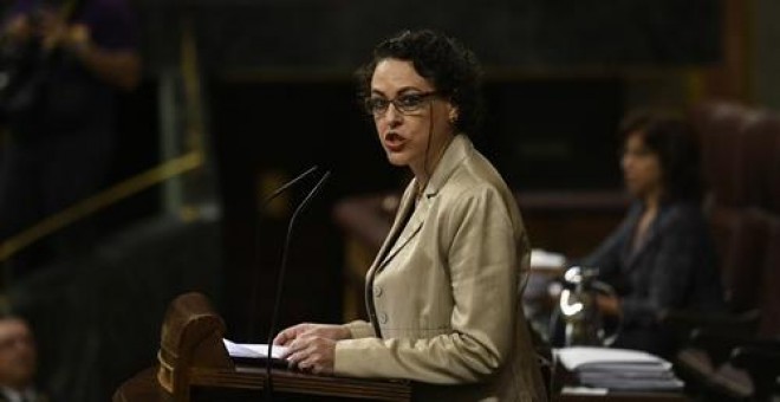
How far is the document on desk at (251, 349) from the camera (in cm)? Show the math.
Opposite edges: (224, 346), (286, 354)
True span ≈ 9.4 cm
Apparent span = √((286 - 224)² + (354 - 346)²) = 63 px
Focal length ≈ 4290 px
Distance from the camera = focal length × true span / apparent span = 4290 × 9.4 / 63 = 640.1 cm
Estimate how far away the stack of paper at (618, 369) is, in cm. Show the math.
Opposite edges: (554, 349), (684, 386)
True span ≈ 29.3 cm
Apparent span = √((684 - 554)² + (386 - 349)²) = 135 px
Distance from the camera = focal length × true span / apparent span = 4290 × 29.3 / 135 = 931.1 cm
